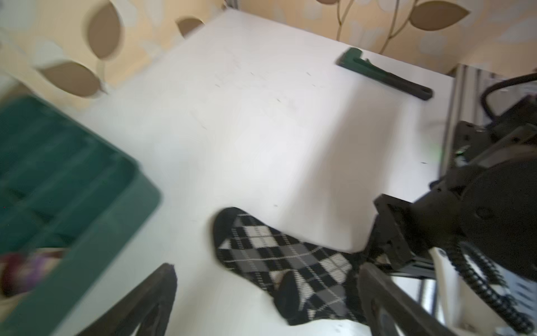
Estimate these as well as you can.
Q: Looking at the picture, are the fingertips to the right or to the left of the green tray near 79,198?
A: right
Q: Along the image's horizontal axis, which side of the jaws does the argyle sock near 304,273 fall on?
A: right
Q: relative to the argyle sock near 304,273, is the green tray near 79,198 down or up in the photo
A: up
